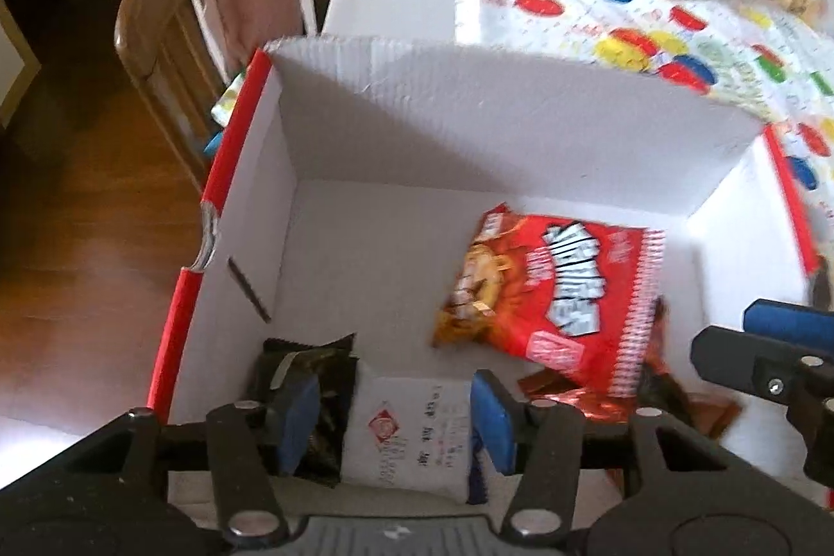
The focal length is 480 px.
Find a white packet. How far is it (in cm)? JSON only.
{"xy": [408, 436], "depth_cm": 21.9}
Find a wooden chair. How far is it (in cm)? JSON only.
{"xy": [177, 32], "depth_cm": 49.1}
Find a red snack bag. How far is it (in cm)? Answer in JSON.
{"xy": [555, 289], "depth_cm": 22.4}
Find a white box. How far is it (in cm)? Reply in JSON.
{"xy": [466, 128], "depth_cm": 25.0}
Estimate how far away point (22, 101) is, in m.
1.378
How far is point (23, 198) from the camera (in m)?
1.181
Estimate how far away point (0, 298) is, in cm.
104.5
